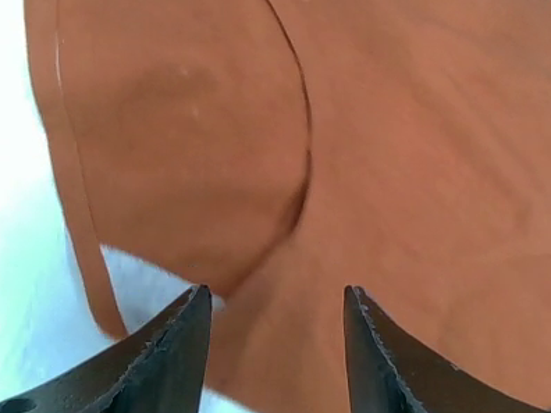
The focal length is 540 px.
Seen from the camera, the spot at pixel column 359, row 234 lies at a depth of 198 mm.
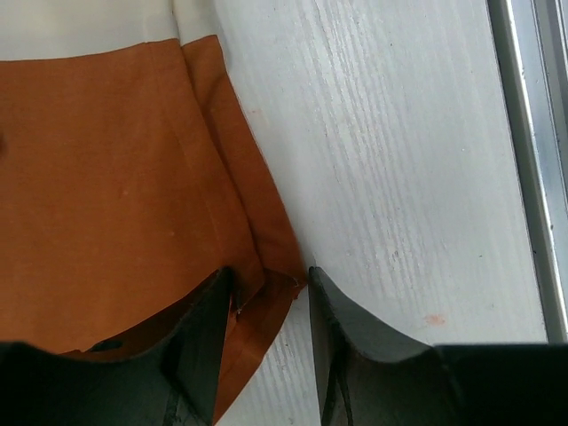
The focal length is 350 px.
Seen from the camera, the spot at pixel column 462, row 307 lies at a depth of 152 mm.
